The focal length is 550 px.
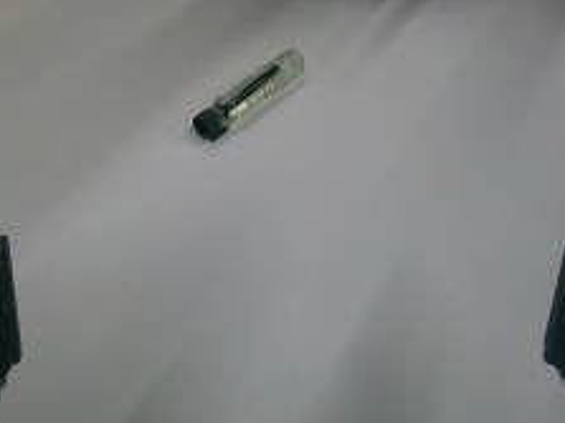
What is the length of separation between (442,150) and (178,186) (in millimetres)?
94

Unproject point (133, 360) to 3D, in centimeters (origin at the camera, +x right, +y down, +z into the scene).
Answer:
(-3.7, 3.7, 13.4)

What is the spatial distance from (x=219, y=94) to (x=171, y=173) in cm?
4.2

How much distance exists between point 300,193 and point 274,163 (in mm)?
14

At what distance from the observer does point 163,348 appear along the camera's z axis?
137mm

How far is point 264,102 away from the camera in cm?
20.0

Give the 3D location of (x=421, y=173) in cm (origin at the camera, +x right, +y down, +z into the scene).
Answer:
(4.6, -1.3, 19.0)

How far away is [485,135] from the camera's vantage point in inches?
8.17

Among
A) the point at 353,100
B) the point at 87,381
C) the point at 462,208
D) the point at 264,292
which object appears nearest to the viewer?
the point at 87,381

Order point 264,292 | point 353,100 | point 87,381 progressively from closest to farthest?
point 87,381 < point 264,292 < point 353,100

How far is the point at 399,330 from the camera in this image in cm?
15.2

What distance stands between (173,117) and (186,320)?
0.252 ft

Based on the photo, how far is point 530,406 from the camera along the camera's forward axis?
0.145 metres

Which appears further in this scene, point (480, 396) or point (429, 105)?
point (429, 105)

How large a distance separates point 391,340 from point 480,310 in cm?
3.0

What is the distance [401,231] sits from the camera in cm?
17.4

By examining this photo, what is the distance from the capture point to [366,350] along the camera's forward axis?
14.7cm

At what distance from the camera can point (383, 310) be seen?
0.510 feet

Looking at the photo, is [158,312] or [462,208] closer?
[158,312]

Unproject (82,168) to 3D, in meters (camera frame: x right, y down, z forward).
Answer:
(-0.063, -0.014, 0.168)

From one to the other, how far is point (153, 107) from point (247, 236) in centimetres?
6.2

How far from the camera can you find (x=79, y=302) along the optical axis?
0.141m

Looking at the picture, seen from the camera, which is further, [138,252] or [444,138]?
[444,138]
